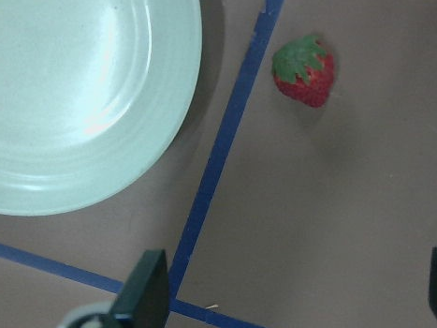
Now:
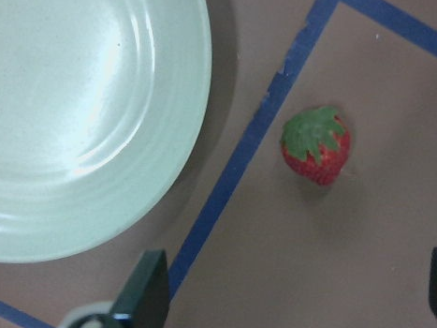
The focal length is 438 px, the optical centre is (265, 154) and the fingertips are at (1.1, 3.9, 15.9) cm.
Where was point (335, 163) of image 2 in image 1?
[323, 82]
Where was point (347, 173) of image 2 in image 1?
[336, 94]
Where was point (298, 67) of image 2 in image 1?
[278, 4]
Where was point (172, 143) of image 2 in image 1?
[177, 89]
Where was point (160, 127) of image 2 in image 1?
[164, 77]
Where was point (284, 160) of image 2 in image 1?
[277, 88]
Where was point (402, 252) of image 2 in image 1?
[396, 160]
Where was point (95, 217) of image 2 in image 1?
[119, 165]
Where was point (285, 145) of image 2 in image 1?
[276, 73]
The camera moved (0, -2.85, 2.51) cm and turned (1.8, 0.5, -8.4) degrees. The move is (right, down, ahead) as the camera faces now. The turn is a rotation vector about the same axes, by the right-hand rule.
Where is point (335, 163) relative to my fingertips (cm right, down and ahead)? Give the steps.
In image 1: (323, 82)
Lens distortion: small
With the camera's turn undone = (323, 82) rotated by (-1.8, -0.5, 8.4) degrees = (328, 105)
Disparity in y = 105 - 163 = -58 px
Pixels from centre = 105 - 154 = -49 px
Depth = (focal length * move down - pixels from centre * move ahead) / disparity = (438 * (-2.85) - (-49) * 2.51) / (-58) = (-1248.3 - (-122.99)) / (-58) = -1125.31 / (-58) = 19.4 cm
Right of the camera = (x - centre x) * depth / focal length = (335 - 265) * 19.4 / 438 = 3.1 cm
Down from the camera = (y - centre y) * depth / focal length = (163 - 154) * 19.4 / 438 = 0.4 cm
Offset = (right, down, depth) - fingertips = (3.1, 0.4, 19.4) - (1.1, 3.9, 15.9) = (2.0, -3.5, 3.5) cm
Is that point where the fingertips would close? no
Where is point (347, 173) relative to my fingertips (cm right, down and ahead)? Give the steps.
In image 1: (336, 94)
Lens distortion: small
With the camera's turn undone = (336, 94) rotated by (-1.8, -0.5, 8.4) degrees = (339, 119)
Disparity in y = 119 - 173 = -54 px
Pixels from centre = 119 - 154 = -35 px
Depth = (focal length * move down - pixels from centre * move ahead) / disparity = (438 * (-2.85) - (-35) * 2.51) / (-54) = (-1248.3 - (-87.85)) / (-54) = -1160.45 / (-54) = 21.5 cm
Right of the camera = (x - centre x) * depth / focal length = (347 - 265) * 21.5 / 438 = 4.0 cm
Down from the camera = (y - centre y) * depth / focal length = (173 - 154) * 21.5 / 438 = 0.9 cm
Offset = (right, down, depth) - fingertips = (4.0, 0.9, 21.5) - (1.1, 3.9, 15.9) = (2.9, -3.0, 5.6) cm
Is that point where the fingertips would close? no
